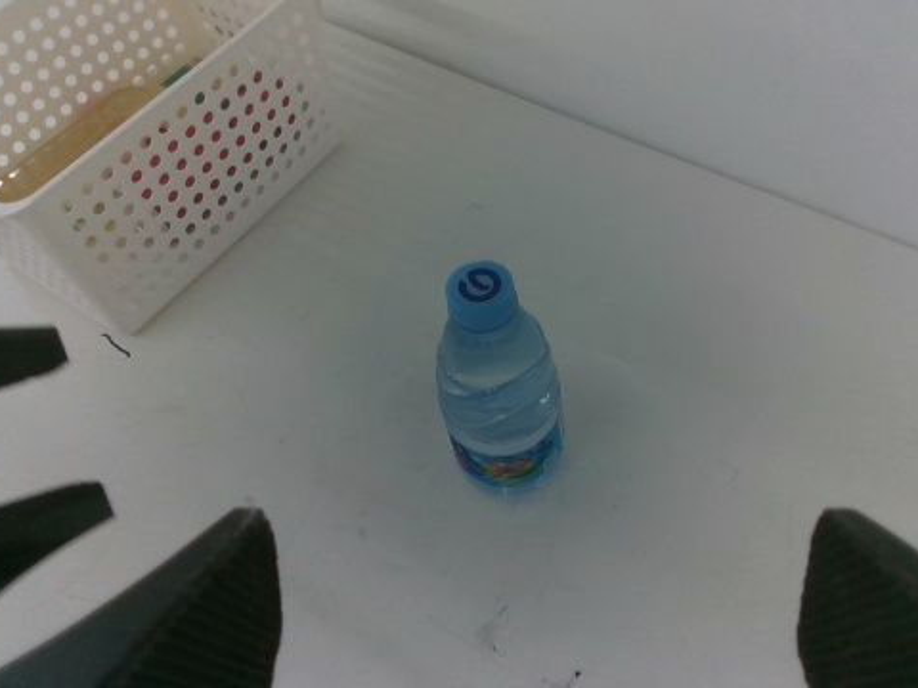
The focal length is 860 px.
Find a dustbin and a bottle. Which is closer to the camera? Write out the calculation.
Dustbin: at (131, 151), depth ≈ 51.1 cm
Bottle: at (500, 383), depth ≈ 40.9 cm
Depths: 40.9 < 51.1
Closer to the camera: bottle
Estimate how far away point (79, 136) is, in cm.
65.8
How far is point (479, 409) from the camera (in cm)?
42.3
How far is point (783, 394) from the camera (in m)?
0.543
